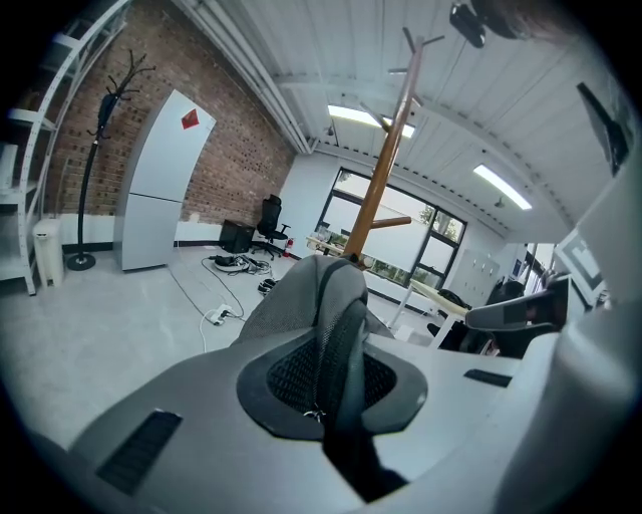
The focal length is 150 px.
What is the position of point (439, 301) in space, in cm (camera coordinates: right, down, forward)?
(98.4, 37.7, 109.2)

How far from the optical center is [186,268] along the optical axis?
125.7 centimetres

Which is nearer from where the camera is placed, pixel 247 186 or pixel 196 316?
pixel 196 316

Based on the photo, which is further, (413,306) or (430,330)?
(413,306)

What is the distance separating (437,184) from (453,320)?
3099mm

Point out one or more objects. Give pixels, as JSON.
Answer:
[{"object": "backpack", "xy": [312, 300]}]

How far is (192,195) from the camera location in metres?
1.508

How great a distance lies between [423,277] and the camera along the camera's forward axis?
3.249m

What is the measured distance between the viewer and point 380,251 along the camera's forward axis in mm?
3385

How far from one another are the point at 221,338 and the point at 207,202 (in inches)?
76.60

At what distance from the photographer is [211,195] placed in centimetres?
178.6

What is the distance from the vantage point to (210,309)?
961 mm

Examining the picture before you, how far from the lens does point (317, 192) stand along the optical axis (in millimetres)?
3335

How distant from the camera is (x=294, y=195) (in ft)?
11.133

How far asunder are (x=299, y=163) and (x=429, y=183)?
301.9 cm

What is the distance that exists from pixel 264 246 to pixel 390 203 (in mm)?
2965

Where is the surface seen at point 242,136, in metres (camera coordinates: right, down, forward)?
(-1.237, -1.820, 1.723)
